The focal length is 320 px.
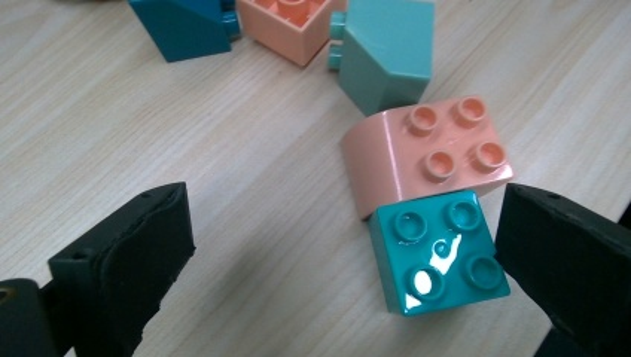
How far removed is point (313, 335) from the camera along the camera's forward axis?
105 mm

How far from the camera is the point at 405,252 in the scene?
0.09 metres

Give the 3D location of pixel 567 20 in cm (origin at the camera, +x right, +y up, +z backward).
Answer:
(11.5, 7.2, -14.6)

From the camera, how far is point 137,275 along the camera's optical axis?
0.212 ft

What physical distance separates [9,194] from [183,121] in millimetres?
70

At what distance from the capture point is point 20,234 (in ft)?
0.39

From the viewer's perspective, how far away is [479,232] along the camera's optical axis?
9.6 cm

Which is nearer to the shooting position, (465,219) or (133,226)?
(133,226)

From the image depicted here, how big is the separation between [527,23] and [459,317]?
13.3 cm

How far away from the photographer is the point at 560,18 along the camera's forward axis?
0.481ft

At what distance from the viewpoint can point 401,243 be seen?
3.70 inches

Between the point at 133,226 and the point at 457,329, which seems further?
the point at 457,329

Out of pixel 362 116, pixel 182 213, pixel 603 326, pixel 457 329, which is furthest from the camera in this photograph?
pixel 362 116

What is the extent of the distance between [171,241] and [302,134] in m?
0.07

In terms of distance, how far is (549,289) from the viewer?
71mm

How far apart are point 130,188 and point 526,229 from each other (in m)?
0.13

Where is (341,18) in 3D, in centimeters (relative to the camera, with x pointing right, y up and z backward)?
(0.9, 5.6, -11.1)

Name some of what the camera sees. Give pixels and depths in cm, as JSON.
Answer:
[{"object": "teal block", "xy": [438, 250], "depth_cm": 9.4}]
